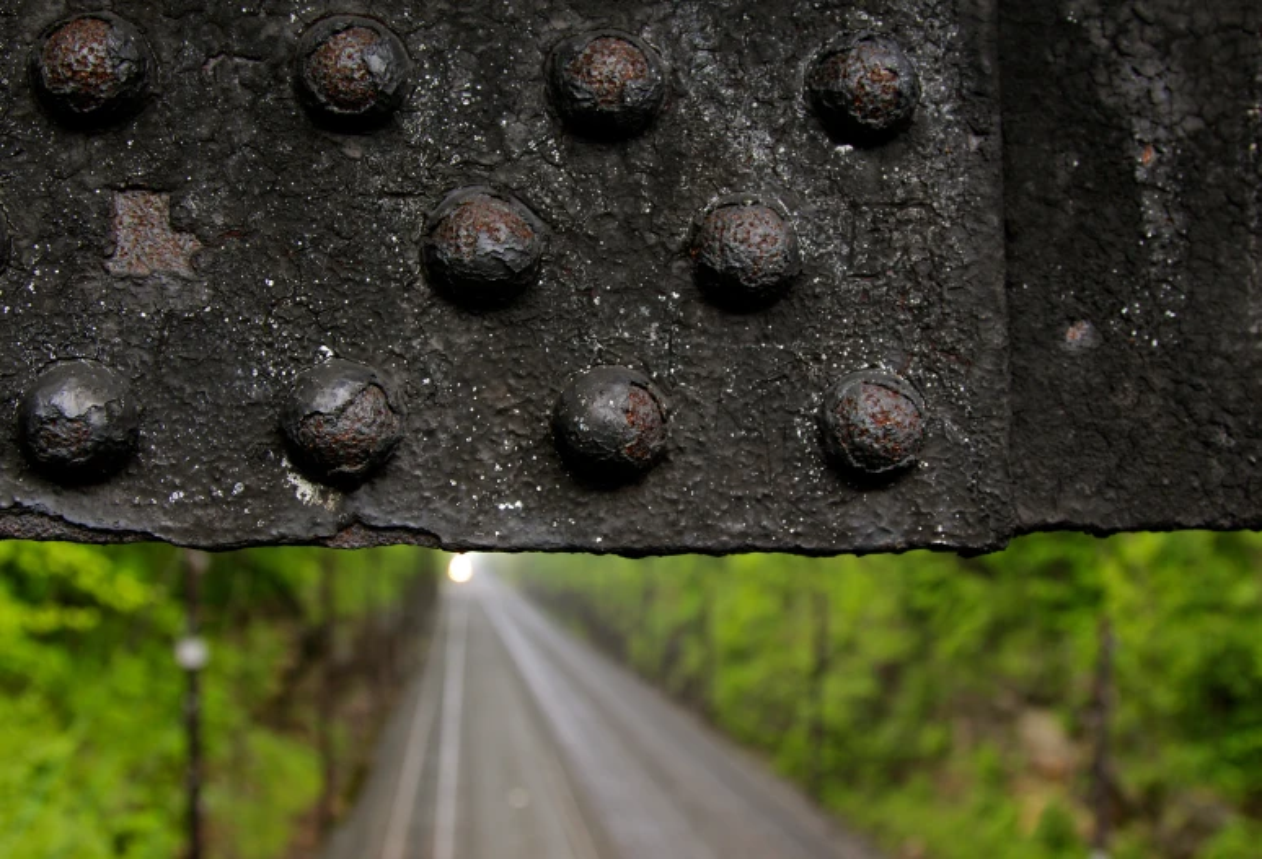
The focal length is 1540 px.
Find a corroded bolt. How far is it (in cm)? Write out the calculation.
Position in the image: (341, 422)
Endpoints: (326, 364), (356, 484)
Apparent size = sqrt((356 - 326)^2 + (484 - 364)^2) = 124 px
Actual size: about 3.6 cm
Depth = focal length * actual size / apparent size = 1540 * 3.6 / 124 = 44.7 cm
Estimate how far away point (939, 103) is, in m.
0.458
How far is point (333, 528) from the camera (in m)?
0.453
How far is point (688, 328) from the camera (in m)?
0.458
